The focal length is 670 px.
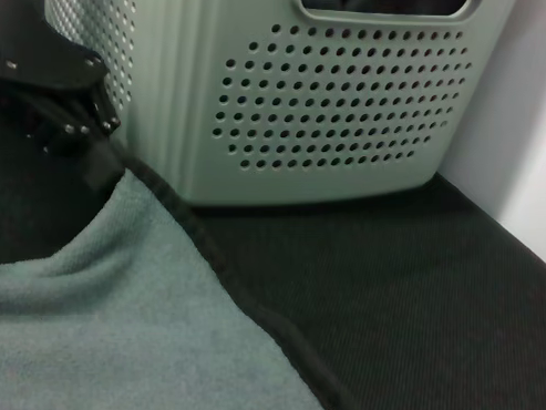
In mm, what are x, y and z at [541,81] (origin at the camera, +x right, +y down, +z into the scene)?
(166, -76, 429)

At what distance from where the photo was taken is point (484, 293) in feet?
1.279

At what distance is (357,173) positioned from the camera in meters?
0.428

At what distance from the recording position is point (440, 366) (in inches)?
12.84

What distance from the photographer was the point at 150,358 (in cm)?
28.7

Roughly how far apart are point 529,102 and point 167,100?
23.2cm

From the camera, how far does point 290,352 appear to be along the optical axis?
1.008 ft

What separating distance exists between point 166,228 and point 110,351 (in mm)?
89

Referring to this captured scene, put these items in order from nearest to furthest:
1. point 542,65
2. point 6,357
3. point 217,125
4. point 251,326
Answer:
1. point 6,357
2. point 251,326
3. point 217,125
4. point 542,65

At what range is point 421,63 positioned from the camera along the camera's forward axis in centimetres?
39.1

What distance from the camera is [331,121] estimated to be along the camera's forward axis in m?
0.395

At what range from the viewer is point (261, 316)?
1.065 feet

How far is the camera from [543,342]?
1.192 feet

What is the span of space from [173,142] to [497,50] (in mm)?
230

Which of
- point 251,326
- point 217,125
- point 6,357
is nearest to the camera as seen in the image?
point 6,357

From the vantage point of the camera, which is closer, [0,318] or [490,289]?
[0,318]

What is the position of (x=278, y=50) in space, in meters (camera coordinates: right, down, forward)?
(0.003, -0.079, 0.349)

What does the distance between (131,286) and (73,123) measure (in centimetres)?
9.5

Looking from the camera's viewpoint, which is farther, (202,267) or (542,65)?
(542,65)

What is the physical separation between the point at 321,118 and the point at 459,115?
10.4 centimetres

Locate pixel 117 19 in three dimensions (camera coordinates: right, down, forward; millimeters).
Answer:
(-88, -105, 386)

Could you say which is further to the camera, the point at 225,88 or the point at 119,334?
the point at 225,88

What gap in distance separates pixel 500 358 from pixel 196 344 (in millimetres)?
156
